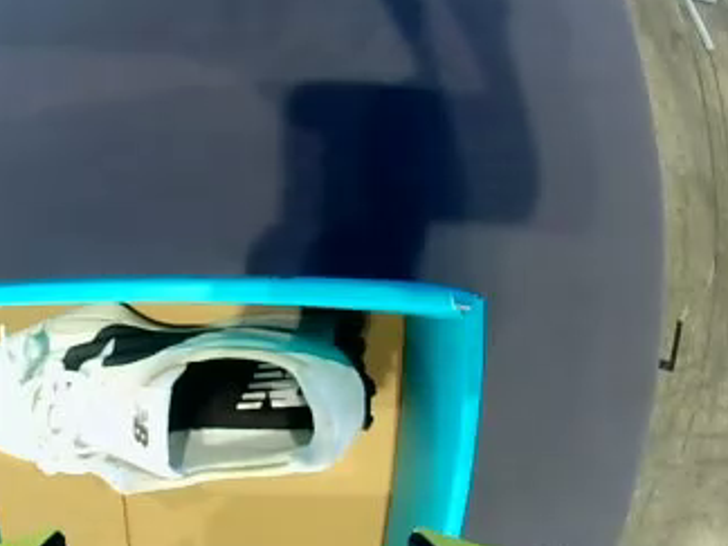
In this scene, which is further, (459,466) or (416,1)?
(416,1)

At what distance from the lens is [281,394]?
0.920 ft

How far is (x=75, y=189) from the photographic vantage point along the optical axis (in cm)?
31.2

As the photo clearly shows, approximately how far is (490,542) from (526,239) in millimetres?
243

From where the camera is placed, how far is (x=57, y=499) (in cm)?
29.9

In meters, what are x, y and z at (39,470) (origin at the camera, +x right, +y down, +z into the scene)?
(-0.262, 0.158, 0.298)

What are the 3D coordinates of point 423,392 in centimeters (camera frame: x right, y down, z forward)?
(3.6, 6.7, 26.9)

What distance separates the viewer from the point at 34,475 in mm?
297

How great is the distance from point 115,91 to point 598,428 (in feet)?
1.543

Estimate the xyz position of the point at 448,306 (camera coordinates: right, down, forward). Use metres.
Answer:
(0.035, 0.013, 0.194)

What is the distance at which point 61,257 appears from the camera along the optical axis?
310 millimetres

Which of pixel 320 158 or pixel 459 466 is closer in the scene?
pixel 459 466

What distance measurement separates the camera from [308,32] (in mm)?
331

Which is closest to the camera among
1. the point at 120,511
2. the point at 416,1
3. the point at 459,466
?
the point at 459,466

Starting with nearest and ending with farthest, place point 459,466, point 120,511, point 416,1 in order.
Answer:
1. point 459,466
2. point 120,511
3. point 416,1

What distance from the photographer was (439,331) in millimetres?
244

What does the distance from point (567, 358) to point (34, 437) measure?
1.249 ft

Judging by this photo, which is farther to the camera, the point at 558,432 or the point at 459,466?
the point at 558,432

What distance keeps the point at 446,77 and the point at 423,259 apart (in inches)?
5.58

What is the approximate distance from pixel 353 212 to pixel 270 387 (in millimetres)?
134

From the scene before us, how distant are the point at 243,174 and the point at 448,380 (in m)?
0.201

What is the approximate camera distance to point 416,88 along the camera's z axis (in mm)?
339

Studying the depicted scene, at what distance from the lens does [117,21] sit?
0.316 metres
